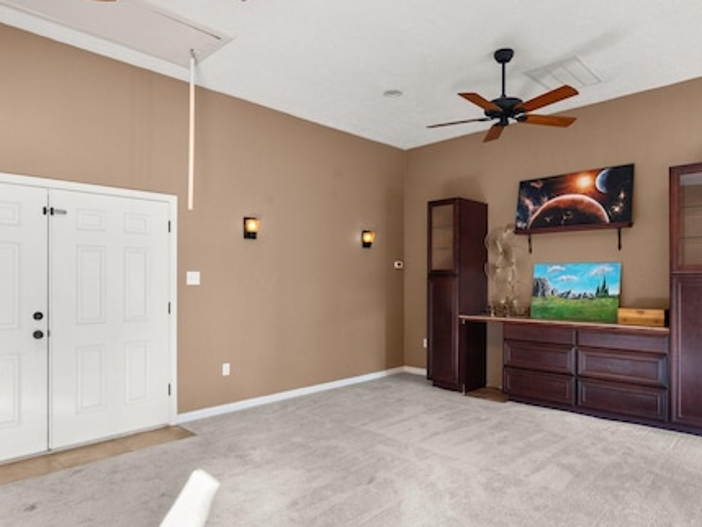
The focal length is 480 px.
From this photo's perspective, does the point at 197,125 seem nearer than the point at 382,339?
Yes

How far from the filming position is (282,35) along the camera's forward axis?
3.89m

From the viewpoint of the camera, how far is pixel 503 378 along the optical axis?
5283 millimetres

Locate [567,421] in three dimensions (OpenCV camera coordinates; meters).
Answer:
(2.06, 1.50, 4.41)

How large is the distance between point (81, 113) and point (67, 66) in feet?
1.22

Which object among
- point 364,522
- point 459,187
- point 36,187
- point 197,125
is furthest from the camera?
point 459,187

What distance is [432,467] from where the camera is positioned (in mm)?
3373

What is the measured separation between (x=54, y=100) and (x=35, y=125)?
0.86 feet

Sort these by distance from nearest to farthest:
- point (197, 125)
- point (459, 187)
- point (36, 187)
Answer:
point (36, 187)
point (197, 125)
point (459, 187)

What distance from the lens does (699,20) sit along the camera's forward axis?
3492mm

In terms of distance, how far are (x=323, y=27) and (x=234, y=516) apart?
3446 mm

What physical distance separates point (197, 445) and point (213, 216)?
222 cm

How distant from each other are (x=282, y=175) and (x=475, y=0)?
2862mm

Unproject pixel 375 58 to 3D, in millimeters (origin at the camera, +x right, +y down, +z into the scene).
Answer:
(221, -1784, 4243)

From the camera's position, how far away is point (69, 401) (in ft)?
13.1

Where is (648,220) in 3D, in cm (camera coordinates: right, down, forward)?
(300, -43, 471)

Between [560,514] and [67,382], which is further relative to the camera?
[67,382]

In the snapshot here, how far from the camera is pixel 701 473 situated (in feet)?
10.4

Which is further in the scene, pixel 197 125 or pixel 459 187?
pixel 459 187

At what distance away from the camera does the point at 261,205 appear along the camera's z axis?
5.35 meters

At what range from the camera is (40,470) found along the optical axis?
3.51 m

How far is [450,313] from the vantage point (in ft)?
19.0

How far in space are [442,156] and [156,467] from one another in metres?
5.02
